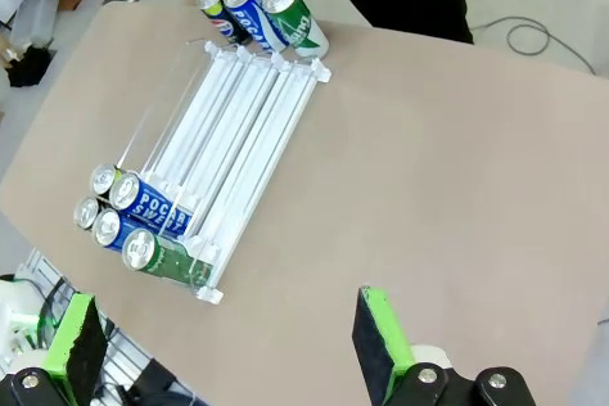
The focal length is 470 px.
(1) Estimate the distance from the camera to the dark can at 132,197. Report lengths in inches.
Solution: The photo places the dark can at 132,197 at a depth of 23.7 inches.
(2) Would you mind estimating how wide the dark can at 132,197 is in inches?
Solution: Measured across, the dark can at 132,197 comes to 1.9 inches.
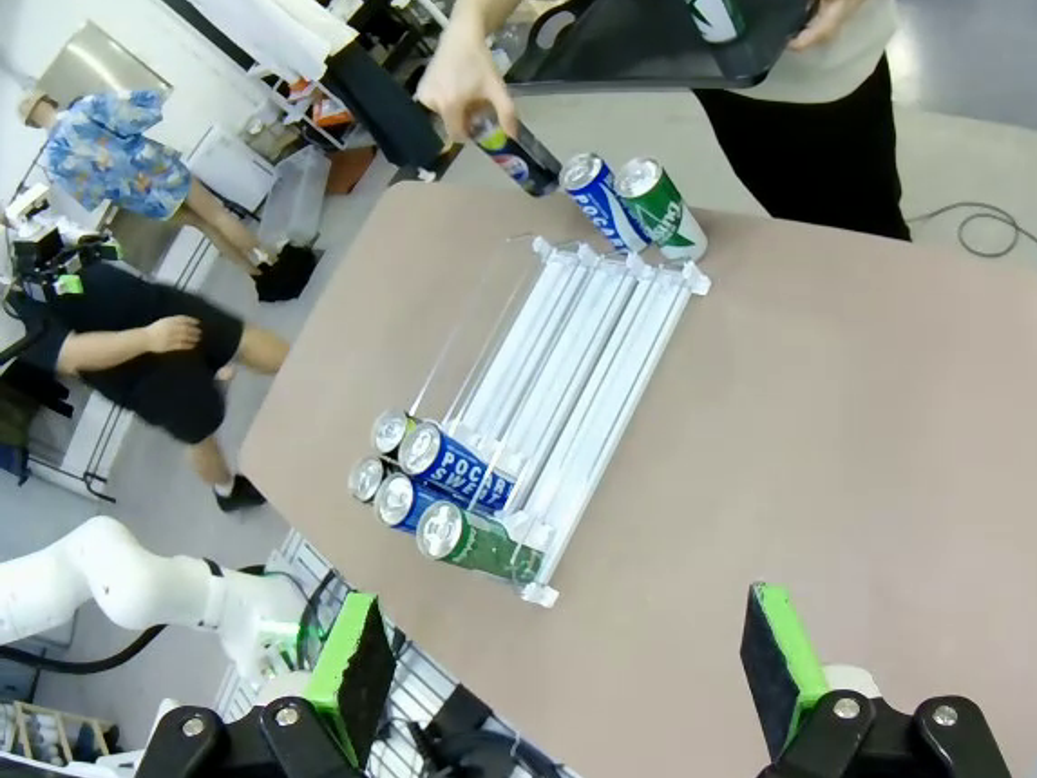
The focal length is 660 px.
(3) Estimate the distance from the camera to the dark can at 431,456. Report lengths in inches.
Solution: The photo places the dark can at 431,456 at a depth of 23.7 inches.
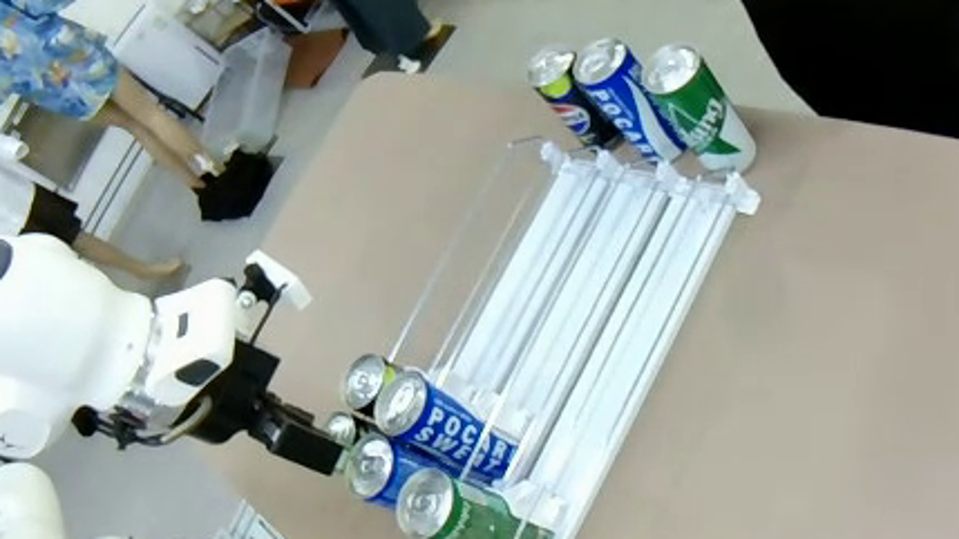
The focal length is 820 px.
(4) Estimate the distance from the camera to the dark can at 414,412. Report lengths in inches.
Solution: The photo places the dark can at 414,412 at a depth of 23.7 inches.
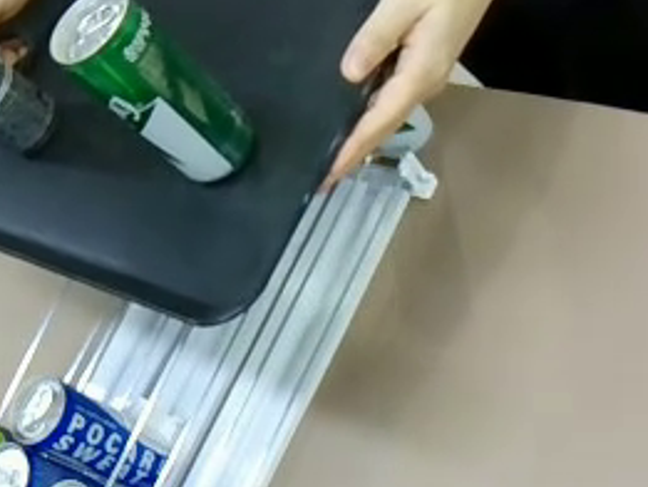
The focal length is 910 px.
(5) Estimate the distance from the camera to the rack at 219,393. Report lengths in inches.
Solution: The photo places the rack at 219,393 at a depth of 28.0 inches.
